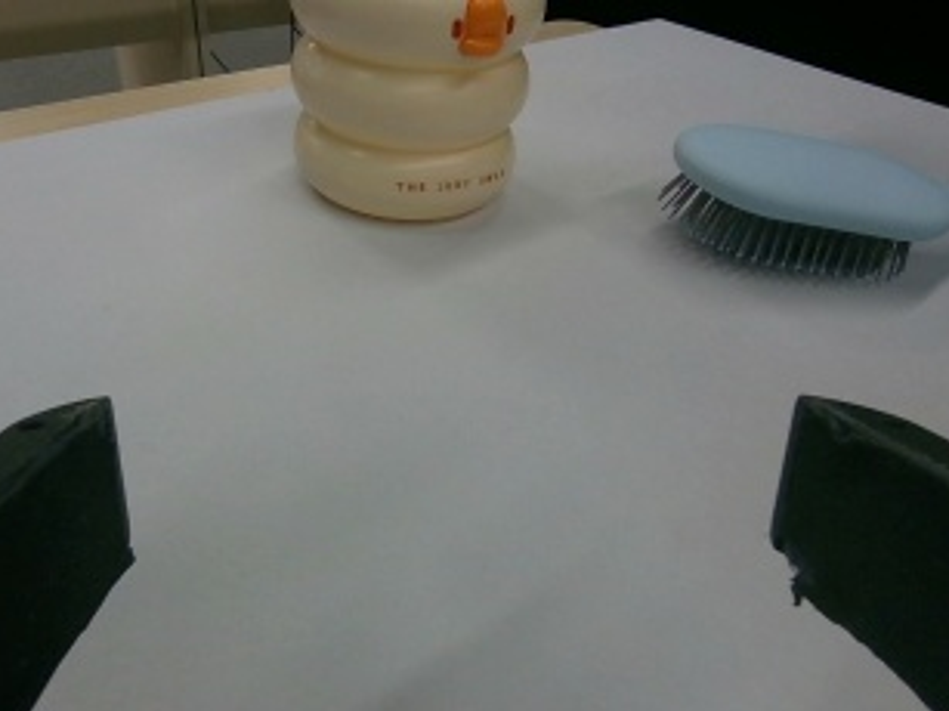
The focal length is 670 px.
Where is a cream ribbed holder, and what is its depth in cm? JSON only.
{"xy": [406, 66], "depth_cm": 25.3}
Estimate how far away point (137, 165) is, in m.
0.324
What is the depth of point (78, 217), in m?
0.285
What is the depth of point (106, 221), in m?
0.286
